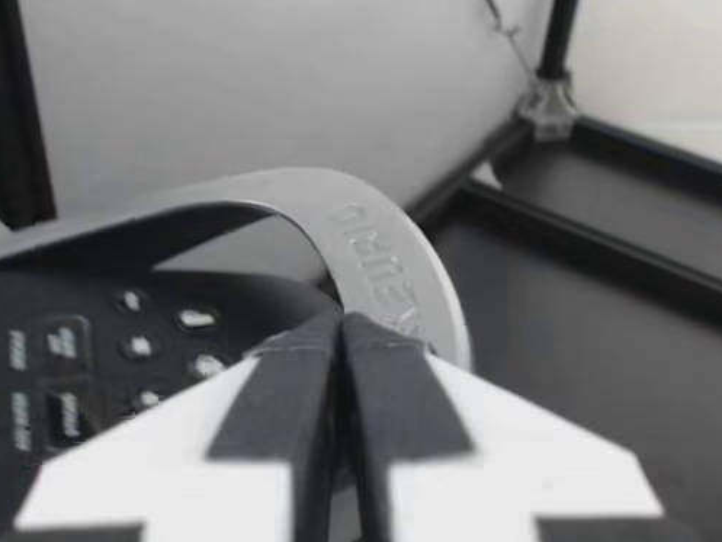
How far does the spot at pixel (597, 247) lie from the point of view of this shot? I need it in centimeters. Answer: That's 69.4 centimeters.
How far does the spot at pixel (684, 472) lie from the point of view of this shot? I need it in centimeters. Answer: That's 55.4 centimeters.
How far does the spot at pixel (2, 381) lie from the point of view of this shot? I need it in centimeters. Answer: That's 18.0 centimeters.
